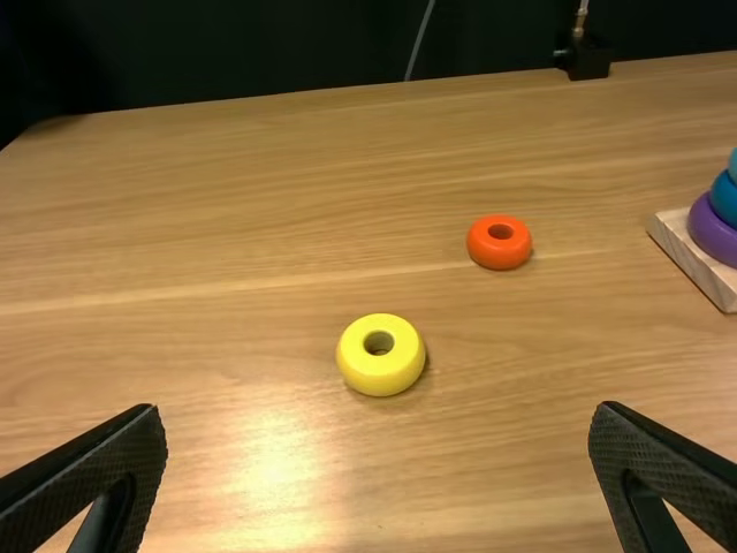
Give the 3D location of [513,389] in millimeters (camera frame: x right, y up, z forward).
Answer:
(74, -61, 237)

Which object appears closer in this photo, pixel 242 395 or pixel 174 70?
pixel 242 395

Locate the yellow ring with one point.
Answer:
(380,373)

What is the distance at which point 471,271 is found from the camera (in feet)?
1.005

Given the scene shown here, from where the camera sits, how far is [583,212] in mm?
345

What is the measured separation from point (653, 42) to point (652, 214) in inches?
16.80

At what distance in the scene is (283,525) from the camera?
0.196 metres

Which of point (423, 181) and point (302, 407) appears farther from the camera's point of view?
point (423, 181)

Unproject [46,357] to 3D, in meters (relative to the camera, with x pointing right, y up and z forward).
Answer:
(-0.202, -0.052, 0.277)

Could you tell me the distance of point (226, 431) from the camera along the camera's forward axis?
0.231m

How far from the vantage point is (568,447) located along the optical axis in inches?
8.33

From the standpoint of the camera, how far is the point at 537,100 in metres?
0.501

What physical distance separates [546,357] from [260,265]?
0.657ft

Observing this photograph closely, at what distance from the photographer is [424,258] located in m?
0.319

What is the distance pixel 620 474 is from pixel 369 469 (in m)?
0.158

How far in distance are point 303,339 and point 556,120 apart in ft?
1.178

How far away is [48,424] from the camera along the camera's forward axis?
24.1cm

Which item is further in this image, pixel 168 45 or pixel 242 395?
pixel 168 45
